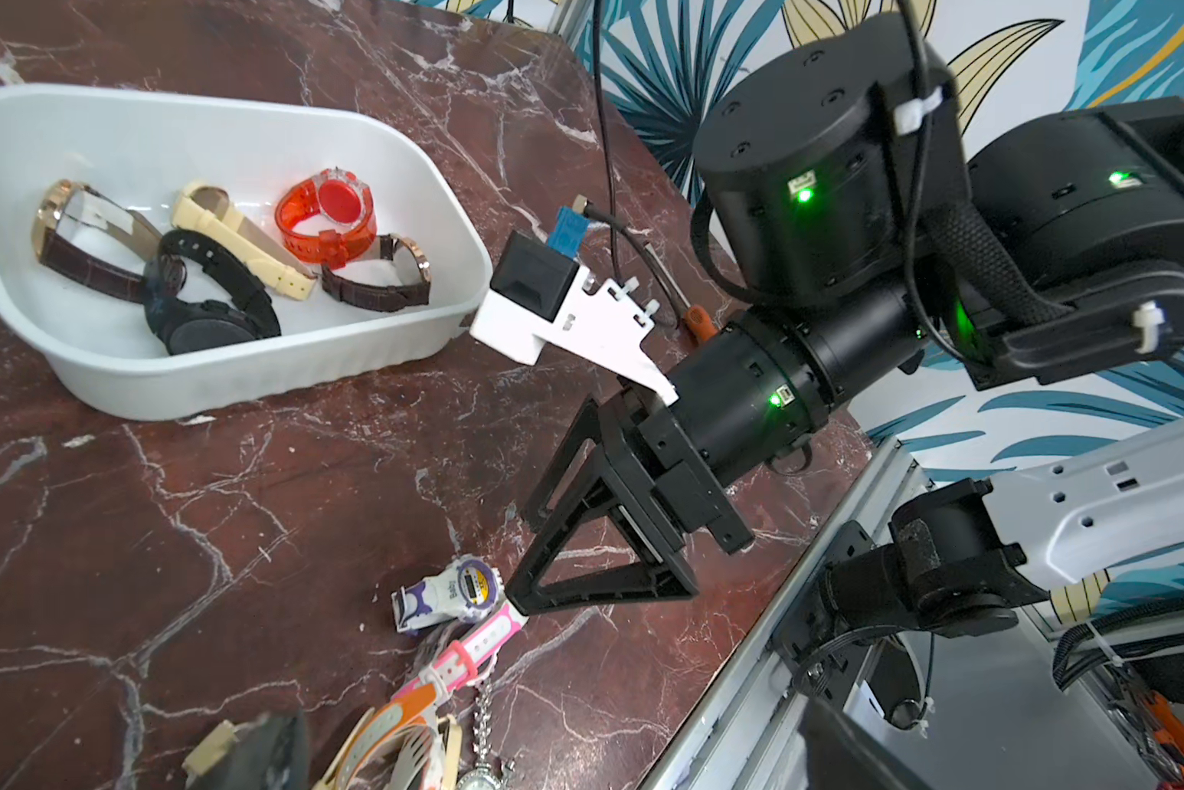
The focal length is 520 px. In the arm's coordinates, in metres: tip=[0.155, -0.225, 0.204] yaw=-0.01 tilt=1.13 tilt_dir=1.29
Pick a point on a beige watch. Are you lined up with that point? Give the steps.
Beige watch: pixel (204, 212)
Going straight down, the gripper lands at: (361, 769)
Offset right in the picture ≈ -0.140 m
Offset up in the picture ≈ 0.255 m
Picture right, in the arm's axes = (cos(yaw), sin(yaw)) = (cos(-0.01), sin(-0.01)) = (1.000, -0.010)
Picture up, in the arm's axes = (-sin(yaw), cos(yaw)) = (0.010, 1.000)
Move = offset right × picture right + offset up × picture up = -0.140 × (1.000, -0.010) + 0.255 × (0.010, 1.000) = (-0.137, 0.256) m
Goal = tip + move = (0.155, -0.225) + (-0.137, 0.256) = (0.018, 0.031) m
Distance to move = √((-0.137)² + 0.256²) = 0.290 m
Lined up (within 0.02 m)? 0.290 ≥ 0.02, so no
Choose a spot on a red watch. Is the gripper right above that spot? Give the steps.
Red watch: pixel (332, 193)
Going straight down, the gripper lands at: (361, 769)
Offset right in the picture ≈ -0.083 m
Offset up in the picture ≈ 0.321 m
Picture right, in the arm's axes = (cos(yaw), sin(yaw)) = (cos(-0.01), sin(-0.01)) = (1.000, -0.010)
Picture up, in the arm's axes = (-sin(yaw), cos(yaw)) = (0.010, 1.000)
Move = offset right × picture right + offset up × picture up = -0.083 × (1.000, -0.010) + 0.321 × (0.010, 1.000) = (-0.080, 0.322) m
Goal = tip + move = (0.155, -0.225) + (-0.080, 0.322) = (0.075, 0.097) m
Distance to move = √((-0.080)² + 0.322²) = 0.332 m
Lined up (within 0.02 m)? 0.332 ≥ 0.02, so no
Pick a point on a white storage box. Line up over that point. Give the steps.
White storage box: pixel (21, 139)
Going straight down, the gripper lands at: (361, 769)
Offset right in the picture ≈ -0.213 m
Offset up in the picture ≈ 0.243 m
Picture right, in the arm's axes = (cos(yaw), sin(yaw)) = (cos(-0.01), sin(-0.01)) = (1.000, -0.010)
Picture up, in the arm's axes = (-sin(yaw), cos(yaw)) = (0.010, 1.000)
Move = offset right × picture right + offset up × picture up = -0.213 × (1.000, -0.010) + 0.243 × (0.010, 1.000) = (-0.211, 0.245) m
Goal = tip + move = (0.155, -0.225) + (-0.211, 0.245) = (-0.056, 0.020) m
Distance to move = √((-0.211)² + 0.245²) = 0.323 m
Lined up before moving (within 0.02 m)? 0.323 ≥ 0.02, so no
